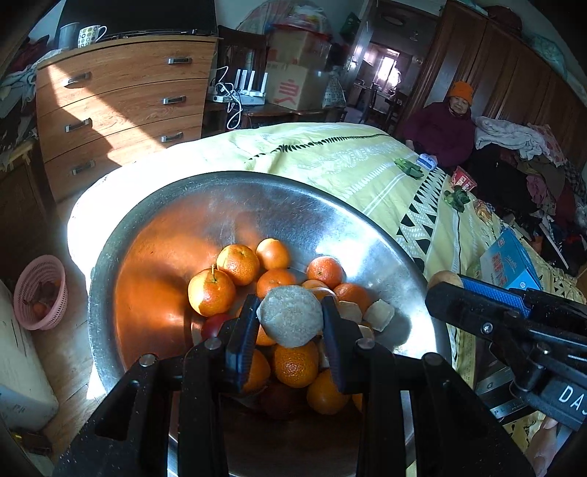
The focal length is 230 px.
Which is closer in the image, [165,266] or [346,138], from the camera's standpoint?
[165,266]

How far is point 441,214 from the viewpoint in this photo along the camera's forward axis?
54.1cm

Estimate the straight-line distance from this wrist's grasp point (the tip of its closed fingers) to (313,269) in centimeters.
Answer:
11.0

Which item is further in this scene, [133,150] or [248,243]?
[133,150]

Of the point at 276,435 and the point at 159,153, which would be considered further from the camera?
the point at 159,153

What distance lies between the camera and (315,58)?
46.77 inches

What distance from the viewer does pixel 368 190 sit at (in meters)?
0.47

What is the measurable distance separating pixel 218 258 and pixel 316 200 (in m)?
0.13

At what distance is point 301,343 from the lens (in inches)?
3.96

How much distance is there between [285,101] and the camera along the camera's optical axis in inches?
50.88

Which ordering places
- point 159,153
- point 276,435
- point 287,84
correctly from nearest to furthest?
1. point 276,435
2. point 159,153
3. point 287,84

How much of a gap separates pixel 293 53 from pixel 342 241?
4.909ft

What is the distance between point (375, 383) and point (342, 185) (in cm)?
43.6

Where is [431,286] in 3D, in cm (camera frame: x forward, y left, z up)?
(9.3, -6.7, -2.0)

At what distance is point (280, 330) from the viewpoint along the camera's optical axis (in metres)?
0.10

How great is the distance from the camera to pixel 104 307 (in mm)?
81

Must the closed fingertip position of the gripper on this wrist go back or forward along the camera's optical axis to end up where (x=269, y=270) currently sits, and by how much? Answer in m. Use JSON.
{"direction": "forward", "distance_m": 0.077}

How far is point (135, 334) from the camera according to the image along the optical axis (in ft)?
0.33

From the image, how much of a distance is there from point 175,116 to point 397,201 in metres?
0.93

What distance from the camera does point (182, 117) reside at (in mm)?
806

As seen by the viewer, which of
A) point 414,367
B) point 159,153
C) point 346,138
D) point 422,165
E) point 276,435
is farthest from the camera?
point 422,165

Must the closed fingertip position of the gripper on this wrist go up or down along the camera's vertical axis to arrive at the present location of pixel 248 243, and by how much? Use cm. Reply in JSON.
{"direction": "up", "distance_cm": 3.7}

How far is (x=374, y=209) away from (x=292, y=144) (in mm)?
254

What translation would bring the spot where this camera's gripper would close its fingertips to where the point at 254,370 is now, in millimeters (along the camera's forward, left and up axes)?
(5, 26, -50)

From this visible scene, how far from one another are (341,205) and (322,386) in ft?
0.64

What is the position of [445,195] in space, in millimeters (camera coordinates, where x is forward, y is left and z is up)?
(714, -588, 192)

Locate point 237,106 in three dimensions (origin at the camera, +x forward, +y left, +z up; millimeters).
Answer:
(995, 293, 728)
